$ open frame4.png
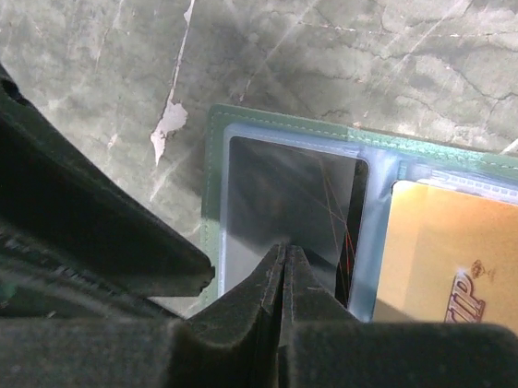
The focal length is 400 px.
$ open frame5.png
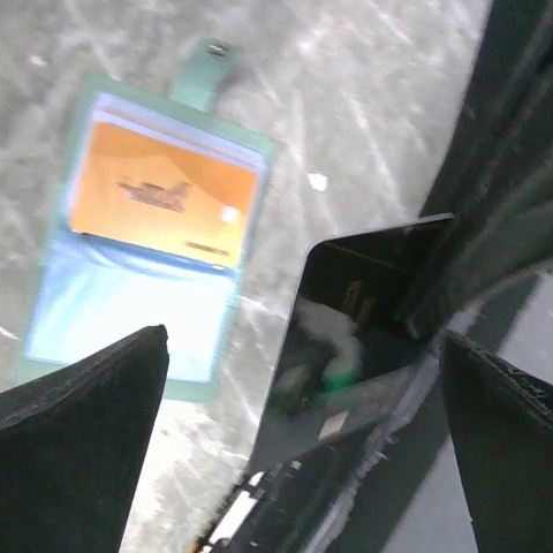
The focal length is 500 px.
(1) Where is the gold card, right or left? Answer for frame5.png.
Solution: Left.
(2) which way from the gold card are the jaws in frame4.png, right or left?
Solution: Left.
